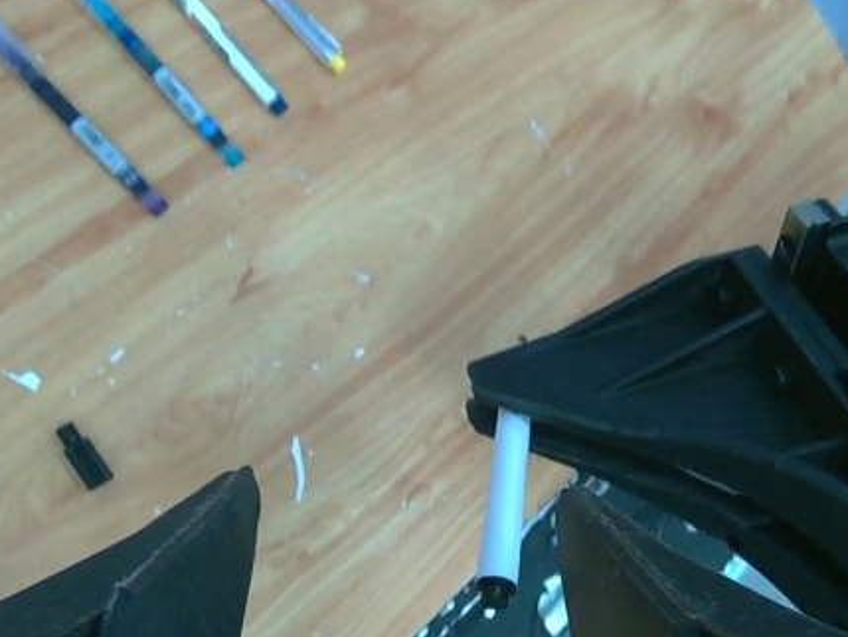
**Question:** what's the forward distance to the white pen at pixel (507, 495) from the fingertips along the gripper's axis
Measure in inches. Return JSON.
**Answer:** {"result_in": 1.0}

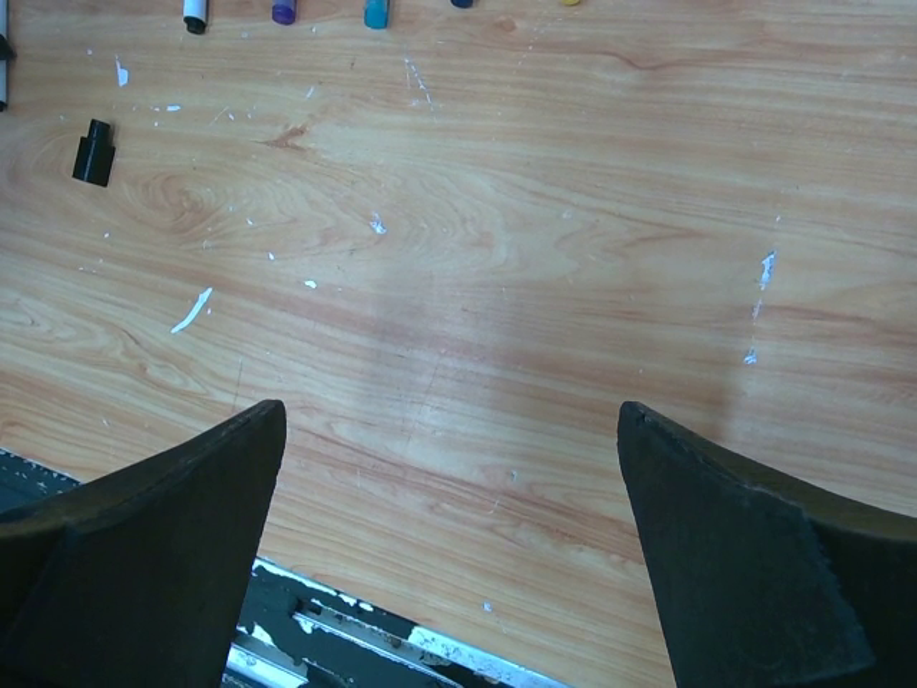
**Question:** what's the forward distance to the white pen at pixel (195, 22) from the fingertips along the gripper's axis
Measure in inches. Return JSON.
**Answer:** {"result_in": 8.5}

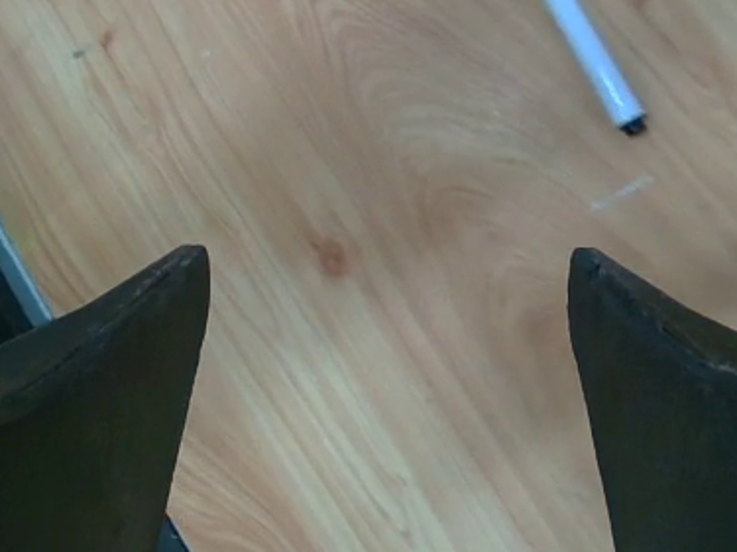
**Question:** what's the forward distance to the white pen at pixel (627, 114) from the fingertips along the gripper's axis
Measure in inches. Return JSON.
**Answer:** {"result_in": 3.5}

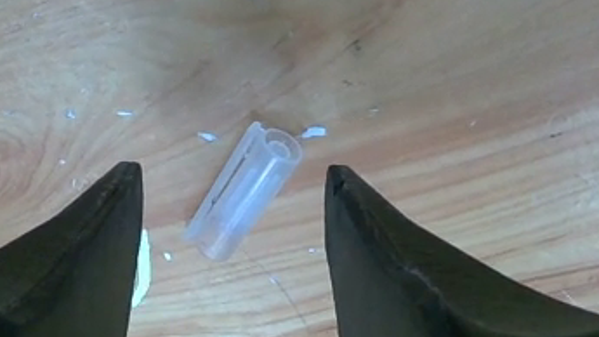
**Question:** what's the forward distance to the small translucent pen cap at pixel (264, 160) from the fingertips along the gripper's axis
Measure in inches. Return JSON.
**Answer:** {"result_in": 0.6}

